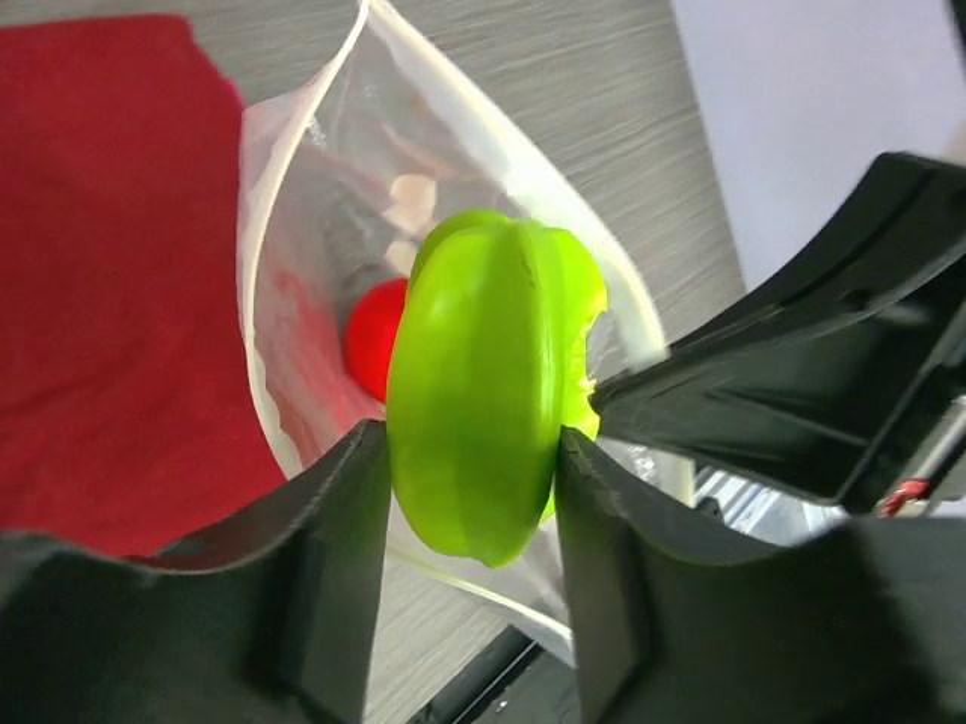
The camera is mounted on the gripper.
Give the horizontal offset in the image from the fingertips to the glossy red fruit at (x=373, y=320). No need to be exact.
57 millimeters to the left
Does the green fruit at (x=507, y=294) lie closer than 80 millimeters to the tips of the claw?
yes
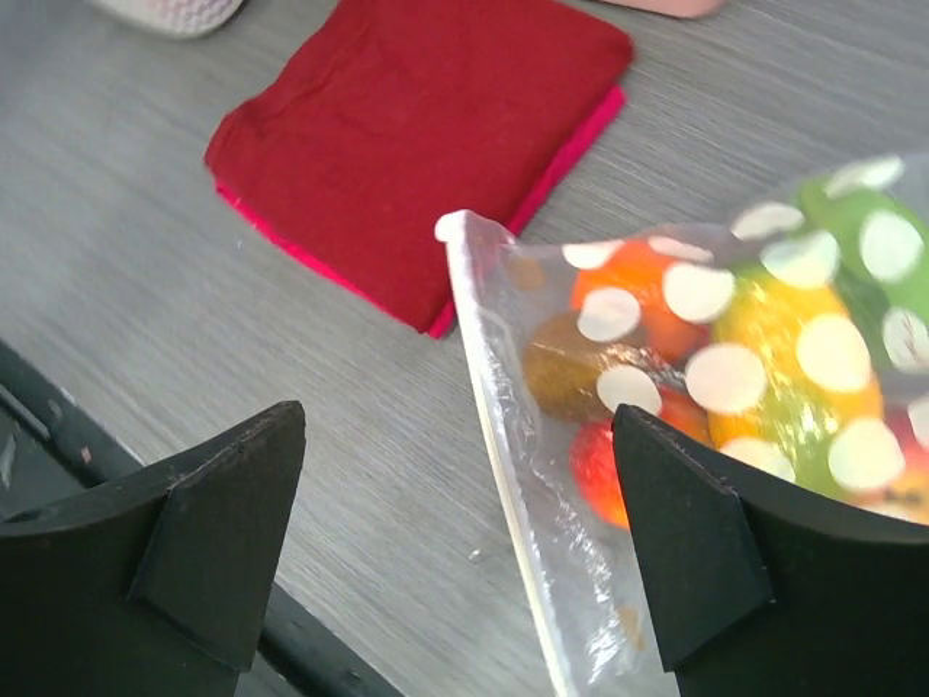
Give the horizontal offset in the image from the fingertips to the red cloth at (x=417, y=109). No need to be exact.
32 millimeters to the left
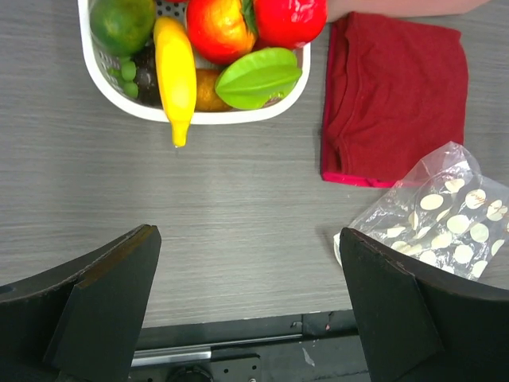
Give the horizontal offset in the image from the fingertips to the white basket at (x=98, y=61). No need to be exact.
152 millimeters to the left
